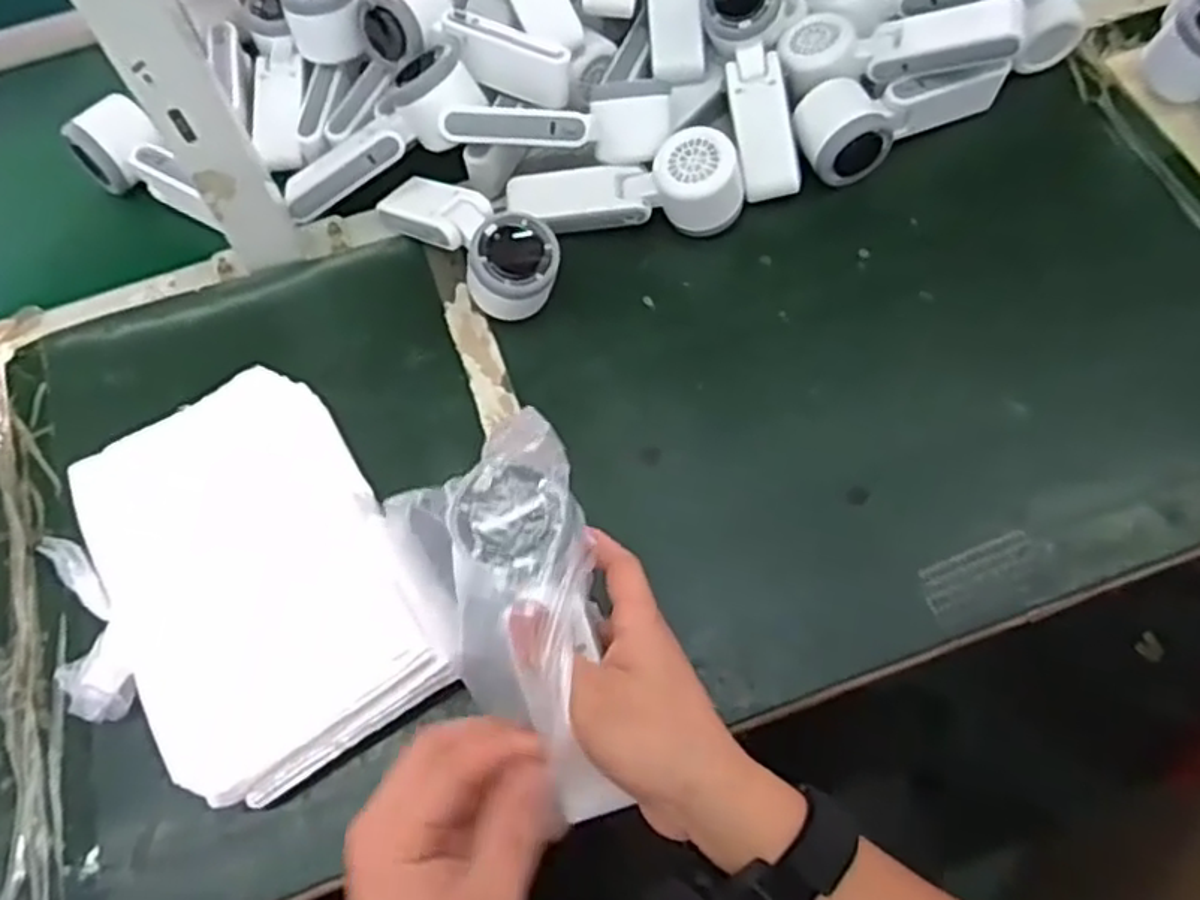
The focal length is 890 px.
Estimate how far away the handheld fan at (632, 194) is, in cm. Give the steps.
Edges: (506, 184), (743, 184)
Actual size ≈ 16.8 cm
Size in the image = 743 - 506 = 237 px
Depth = focal length · actual size / size in the image = 890 · 16.8 / 237 = 63.1 cm
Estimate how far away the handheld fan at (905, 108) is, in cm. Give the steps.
Edges: (812, 170), (1008, 61)
Actual size ≈ 16.5 cm
Size in the image = √((1008 - 812)² + (170 - 61)²) = 224 px
Depth = focal length · actual size / size in the image = 890 · 16.5 / 224 = 65.6 cm
